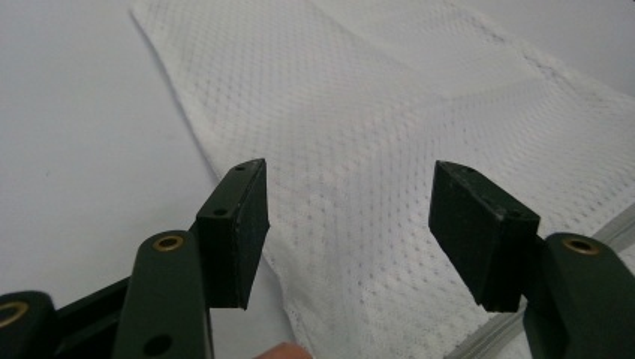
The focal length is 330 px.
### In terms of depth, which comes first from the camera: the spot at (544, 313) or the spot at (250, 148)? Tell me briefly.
The spot at (544, 313), I think.

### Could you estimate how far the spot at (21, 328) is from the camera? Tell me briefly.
Estimated at 52 mm.

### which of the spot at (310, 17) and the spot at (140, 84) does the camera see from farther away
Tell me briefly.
The spot at (310, 17), by depth.

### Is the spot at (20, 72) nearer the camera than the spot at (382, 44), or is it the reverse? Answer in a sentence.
The spot at (20, 72) sits closer.

